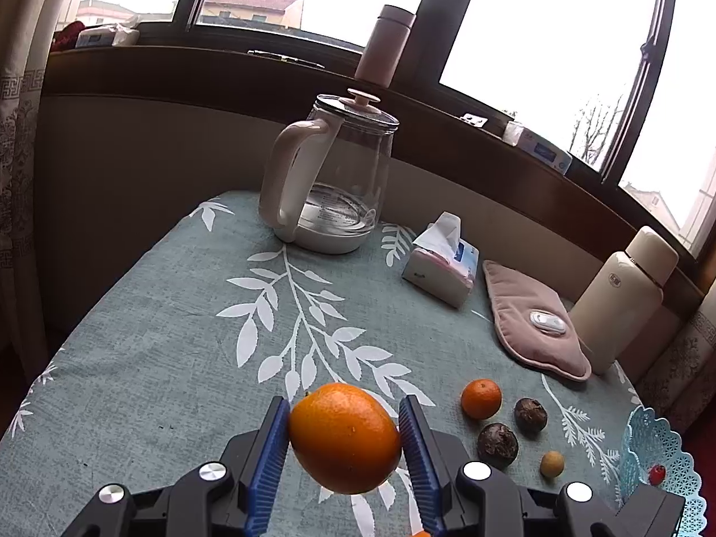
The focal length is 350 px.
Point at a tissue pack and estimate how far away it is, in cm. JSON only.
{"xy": [440, 265], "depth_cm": 43.6}
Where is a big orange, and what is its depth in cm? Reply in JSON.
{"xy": [343, 436], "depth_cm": 10.5}
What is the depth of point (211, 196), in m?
0.618
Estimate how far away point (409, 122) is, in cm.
53.7
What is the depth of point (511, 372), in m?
0.381
